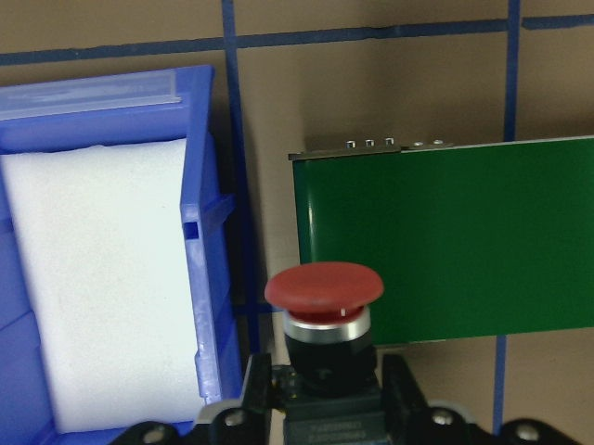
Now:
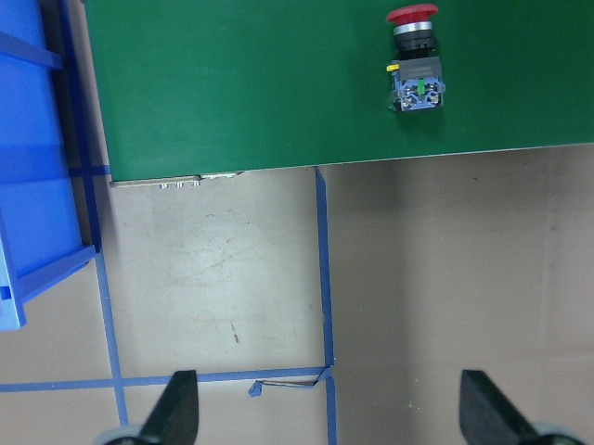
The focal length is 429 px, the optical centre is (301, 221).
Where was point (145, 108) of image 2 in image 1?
hidden
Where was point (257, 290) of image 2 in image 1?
hidden
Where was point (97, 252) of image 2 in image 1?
hidden
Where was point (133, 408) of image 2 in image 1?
out of view
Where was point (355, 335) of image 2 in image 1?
out of view
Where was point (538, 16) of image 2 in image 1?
out of view
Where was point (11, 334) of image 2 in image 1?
out of view
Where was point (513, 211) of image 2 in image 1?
out of view
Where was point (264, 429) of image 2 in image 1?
out of view
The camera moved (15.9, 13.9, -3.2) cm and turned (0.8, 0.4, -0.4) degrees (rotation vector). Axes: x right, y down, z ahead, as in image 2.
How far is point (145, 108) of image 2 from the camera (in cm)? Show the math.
In image 1: hidden, so can't triangulate
Depth ≈ 35.9 cm
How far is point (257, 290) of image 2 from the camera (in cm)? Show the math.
In image 1: hidden, so can't triangulate
Depth ≈ 46.4 cm
